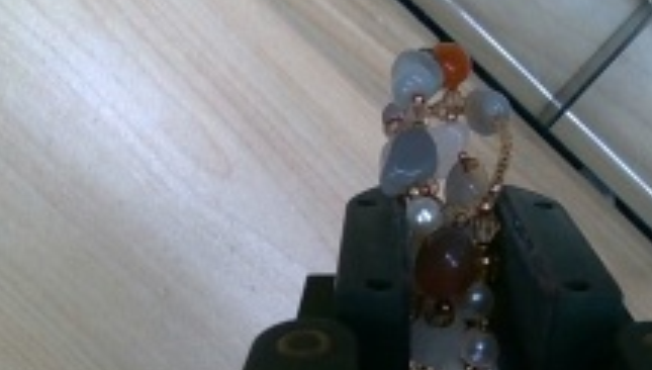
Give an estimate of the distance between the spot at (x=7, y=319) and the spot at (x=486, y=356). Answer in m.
0.168
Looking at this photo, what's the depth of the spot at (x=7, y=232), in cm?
20.8
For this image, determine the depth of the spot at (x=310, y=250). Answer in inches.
7.6
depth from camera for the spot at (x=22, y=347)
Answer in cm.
21.0
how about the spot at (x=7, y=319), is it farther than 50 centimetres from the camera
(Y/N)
N
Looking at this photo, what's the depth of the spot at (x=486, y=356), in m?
0.093
